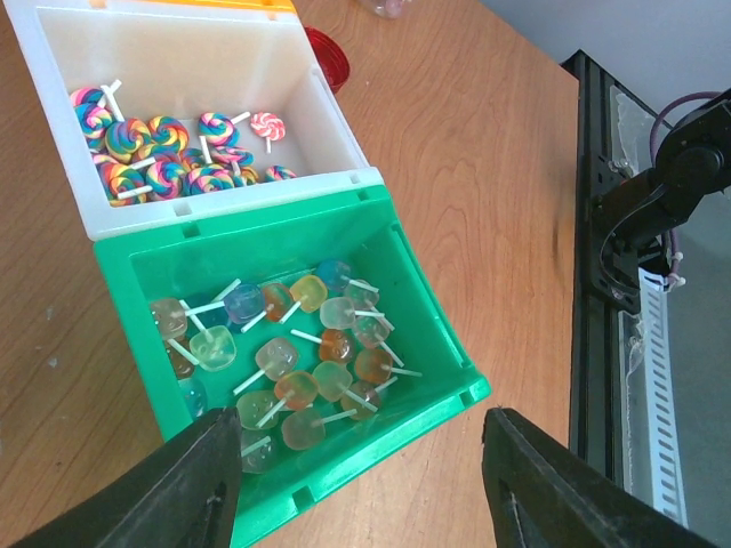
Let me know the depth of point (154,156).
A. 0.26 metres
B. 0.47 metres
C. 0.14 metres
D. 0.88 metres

A

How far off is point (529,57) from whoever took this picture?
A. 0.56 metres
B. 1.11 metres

A

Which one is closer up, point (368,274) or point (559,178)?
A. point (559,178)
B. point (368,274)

B

